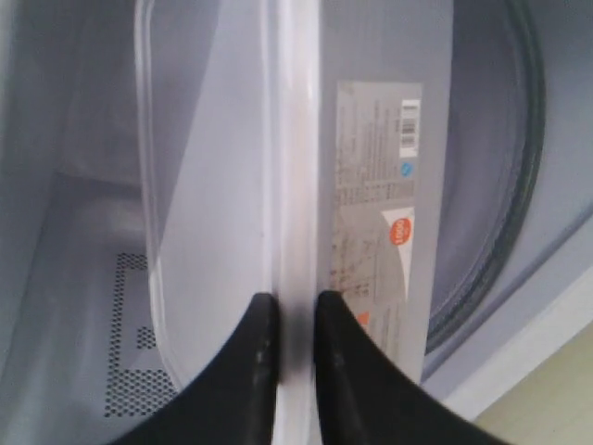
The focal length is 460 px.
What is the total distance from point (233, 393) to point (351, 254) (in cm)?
5.8

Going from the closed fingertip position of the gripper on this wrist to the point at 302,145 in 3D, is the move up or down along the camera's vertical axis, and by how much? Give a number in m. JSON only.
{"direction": "up", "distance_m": 0.045}

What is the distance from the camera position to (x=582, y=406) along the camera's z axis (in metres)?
0.185

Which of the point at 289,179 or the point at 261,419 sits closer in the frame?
the point at 261,419

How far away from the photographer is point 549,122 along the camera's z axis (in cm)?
16.8

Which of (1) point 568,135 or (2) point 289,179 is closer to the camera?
(2) point 289,179

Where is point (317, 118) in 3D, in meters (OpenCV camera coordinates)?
(0.005, -0.019, 0.102)

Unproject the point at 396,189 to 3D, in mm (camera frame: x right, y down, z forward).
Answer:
(28, -4, 127)

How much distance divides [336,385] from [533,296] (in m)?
0.123

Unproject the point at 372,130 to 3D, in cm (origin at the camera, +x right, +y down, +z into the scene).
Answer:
(2.0, -1.8, 11.6)

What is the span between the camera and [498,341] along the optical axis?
182mm

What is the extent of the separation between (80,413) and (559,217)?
250 millimetres

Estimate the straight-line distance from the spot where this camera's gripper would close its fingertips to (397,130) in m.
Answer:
0.058

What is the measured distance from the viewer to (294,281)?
4.26 inches

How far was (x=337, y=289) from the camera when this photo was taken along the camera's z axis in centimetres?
12.3

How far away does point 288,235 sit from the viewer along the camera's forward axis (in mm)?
106

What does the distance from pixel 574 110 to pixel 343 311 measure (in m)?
0.118

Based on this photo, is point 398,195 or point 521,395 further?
point 521,395

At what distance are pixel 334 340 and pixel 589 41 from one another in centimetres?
13.6

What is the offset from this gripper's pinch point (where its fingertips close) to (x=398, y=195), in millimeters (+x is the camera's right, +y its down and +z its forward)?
(30, -34, 8)

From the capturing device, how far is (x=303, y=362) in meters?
0.114

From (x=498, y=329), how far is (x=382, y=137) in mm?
110

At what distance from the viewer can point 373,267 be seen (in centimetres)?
13.0

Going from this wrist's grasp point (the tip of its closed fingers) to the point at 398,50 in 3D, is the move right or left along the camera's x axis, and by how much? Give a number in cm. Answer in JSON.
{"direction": "right", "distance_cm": 2.7}

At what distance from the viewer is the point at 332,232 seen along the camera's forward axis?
0.114 meters

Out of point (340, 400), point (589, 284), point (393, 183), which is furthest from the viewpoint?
point (589, 284)

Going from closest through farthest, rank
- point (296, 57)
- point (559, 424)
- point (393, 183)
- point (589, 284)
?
1. point (296, 57)
2. point (393, 183)
3. point (589, 284)
4. point (559, 424)
